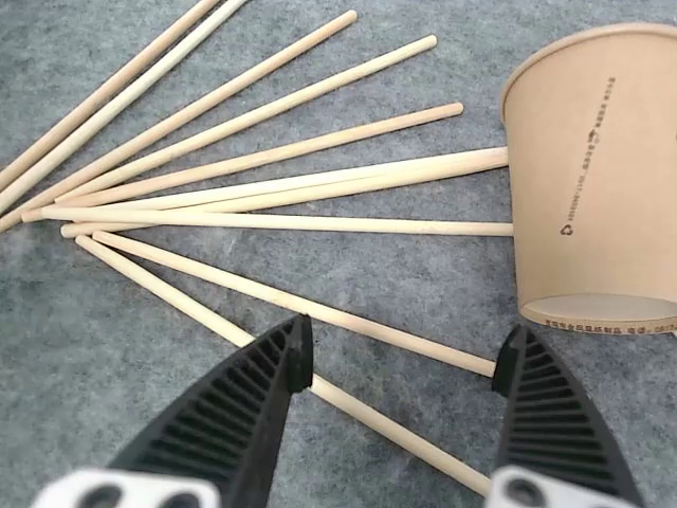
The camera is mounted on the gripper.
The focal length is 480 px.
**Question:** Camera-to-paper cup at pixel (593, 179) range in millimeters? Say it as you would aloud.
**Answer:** one hundred thirty-nine millimetres

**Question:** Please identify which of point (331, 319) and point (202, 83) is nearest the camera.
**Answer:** point (331, 319)

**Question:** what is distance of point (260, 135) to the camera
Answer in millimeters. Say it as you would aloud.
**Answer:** two hundred thirteen millimetres

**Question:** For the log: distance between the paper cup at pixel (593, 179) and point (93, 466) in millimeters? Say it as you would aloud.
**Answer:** one hundred eighty millimetres

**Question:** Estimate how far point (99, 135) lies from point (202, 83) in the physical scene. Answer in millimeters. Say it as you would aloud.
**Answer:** fifty-two millimetres

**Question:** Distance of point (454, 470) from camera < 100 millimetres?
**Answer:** no

